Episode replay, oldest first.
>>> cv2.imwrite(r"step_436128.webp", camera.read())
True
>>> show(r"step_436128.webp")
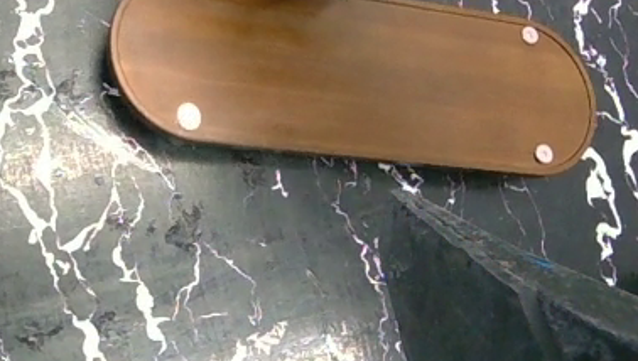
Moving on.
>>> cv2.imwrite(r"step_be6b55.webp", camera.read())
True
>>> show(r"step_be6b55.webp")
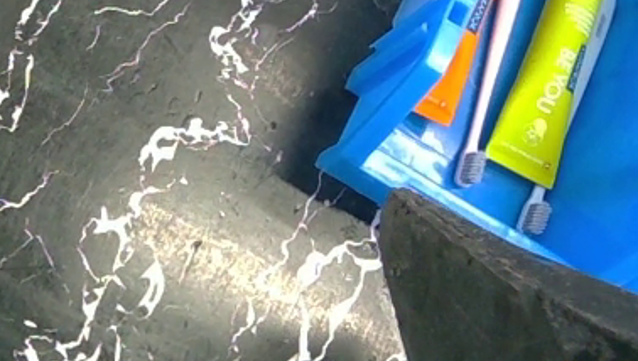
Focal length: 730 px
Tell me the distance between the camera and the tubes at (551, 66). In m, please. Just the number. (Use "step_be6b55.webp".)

0.463

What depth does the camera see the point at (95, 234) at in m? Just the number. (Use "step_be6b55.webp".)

0.371

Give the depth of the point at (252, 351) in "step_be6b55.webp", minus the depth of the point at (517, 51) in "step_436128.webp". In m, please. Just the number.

-0.085

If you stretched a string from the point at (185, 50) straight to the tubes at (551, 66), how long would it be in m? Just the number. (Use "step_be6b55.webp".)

0.219

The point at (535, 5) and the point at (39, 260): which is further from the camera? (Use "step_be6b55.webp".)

point at (535, 5)

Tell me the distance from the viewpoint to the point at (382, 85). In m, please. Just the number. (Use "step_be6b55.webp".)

0.384

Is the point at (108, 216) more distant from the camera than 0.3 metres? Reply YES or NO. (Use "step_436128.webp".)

YES

